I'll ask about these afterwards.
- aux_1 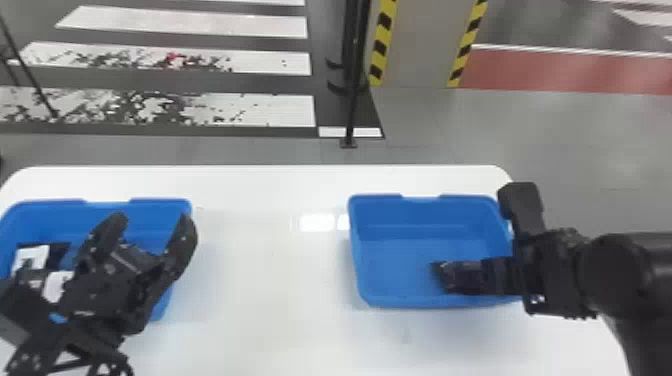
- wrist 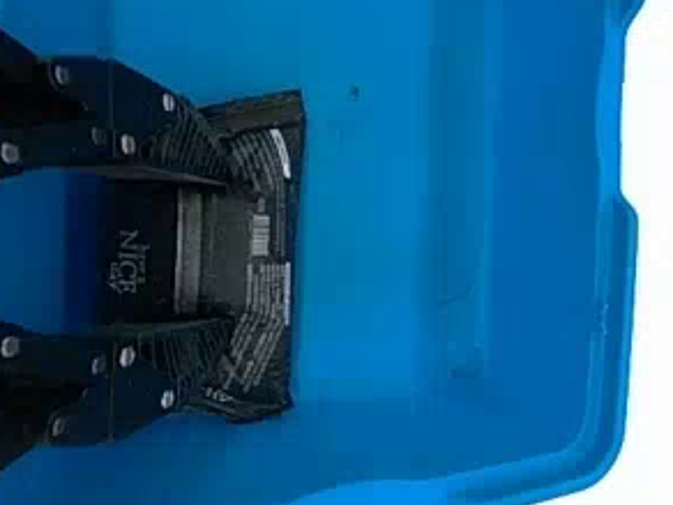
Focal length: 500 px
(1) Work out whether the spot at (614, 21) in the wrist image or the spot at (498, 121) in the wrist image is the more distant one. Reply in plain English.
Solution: Comparing the spot at (498, 121) in the wrist image and the spot at (614, 21) in the wrist image, the more distant object is the spot at (498, 121) in the wrist image.
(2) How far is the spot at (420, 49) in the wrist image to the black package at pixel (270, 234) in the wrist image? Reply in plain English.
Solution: The black package at pixel (270, 234) in the wrist image lies at a distance from the spot at (420, 49) in the wrist image of about 12.3 centimetres.
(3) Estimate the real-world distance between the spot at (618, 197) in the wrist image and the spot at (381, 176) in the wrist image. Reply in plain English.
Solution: distance from the spot at (618, 197) in the wrist image to the spot at (381, 176) in the wrist image is roughly 10.7 centimetres
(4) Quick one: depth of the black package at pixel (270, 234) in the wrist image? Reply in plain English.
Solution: The range from the camera to the black package at pixel (270, 234) in the wrist image is 20.2 centimetres.
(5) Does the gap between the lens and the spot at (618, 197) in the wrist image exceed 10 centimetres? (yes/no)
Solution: yes
